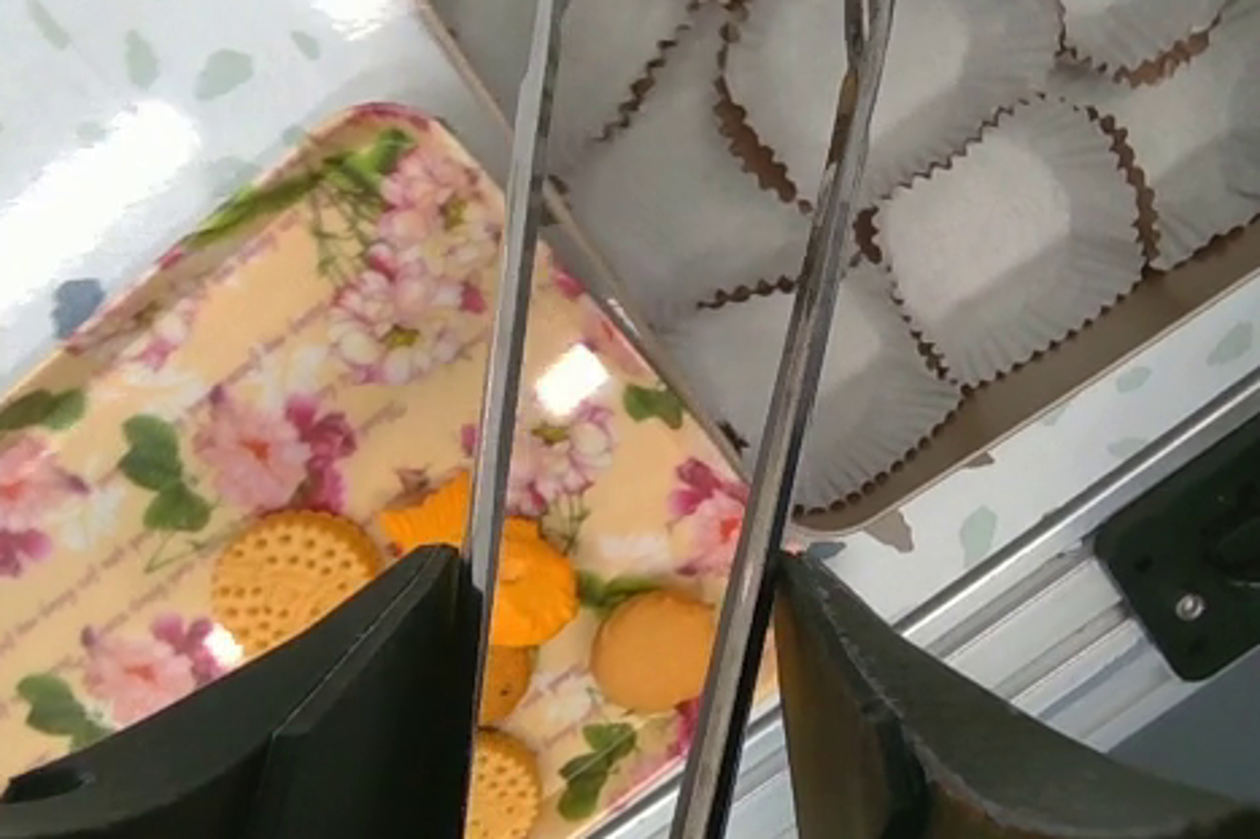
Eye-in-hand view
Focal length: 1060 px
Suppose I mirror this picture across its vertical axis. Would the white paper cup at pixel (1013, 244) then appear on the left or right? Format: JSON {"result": "left"}
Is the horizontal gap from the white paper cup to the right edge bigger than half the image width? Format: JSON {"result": "no"}
